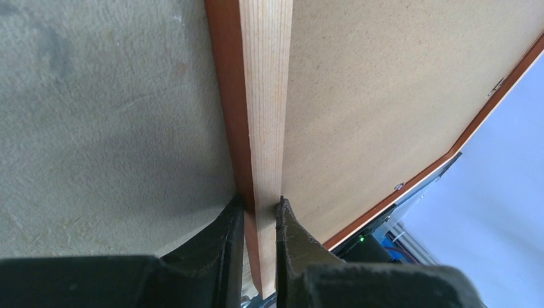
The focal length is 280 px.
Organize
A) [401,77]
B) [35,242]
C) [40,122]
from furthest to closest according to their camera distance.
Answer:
[401,77] → [35,242] → [40,122]

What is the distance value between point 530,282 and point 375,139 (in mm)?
605

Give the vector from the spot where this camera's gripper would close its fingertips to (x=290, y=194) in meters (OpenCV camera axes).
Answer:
(0.017, -0.001, 0.019)

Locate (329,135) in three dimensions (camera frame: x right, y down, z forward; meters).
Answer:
(0.028, -0.011, 0.147)

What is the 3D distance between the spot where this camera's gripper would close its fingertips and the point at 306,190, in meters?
0.04

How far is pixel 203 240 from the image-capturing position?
8.6 cm

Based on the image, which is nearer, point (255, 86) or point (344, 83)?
point (255, 86)

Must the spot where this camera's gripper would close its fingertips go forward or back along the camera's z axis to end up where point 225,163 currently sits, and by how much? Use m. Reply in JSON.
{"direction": "back", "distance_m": 0.031}

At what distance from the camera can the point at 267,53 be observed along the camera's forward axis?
3.00 inches

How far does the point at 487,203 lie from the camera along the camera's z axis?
0.55m

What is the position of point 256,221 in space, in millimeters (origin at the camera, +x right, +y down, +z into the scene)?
(-10, 32, 136)

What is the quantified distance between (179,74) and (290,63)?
0.04 m

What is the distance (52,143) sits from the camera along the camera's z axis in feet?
0.23

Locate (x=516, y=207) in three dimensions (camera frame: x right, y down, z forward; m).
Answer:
(0.445, 0.095, 0.505)

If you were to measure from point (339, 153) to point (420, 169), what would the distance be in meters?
0.25

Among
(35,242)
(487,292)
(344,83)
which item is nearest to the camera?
(35,242)

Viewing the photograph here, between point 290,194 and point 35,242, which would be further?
point 290,194

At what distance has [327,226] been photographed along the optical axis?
0.27 meters

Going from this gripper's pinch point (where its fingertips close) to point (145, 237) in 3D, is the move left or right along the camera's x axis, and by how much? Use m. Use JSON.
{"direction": "left", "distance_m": 0.049}

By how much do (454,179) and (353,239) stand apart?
315mm

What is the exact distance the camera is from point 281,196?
0.14 m

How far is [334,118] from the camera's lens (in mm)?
138

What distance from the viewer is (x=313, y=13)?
0.09 m

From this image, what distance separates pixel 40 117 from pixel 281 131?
0.07 meters

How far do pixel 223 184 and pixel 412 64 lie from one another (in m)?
0.12

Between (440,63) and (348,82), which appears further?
(440,63)

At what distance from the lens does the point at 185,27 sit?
70mm
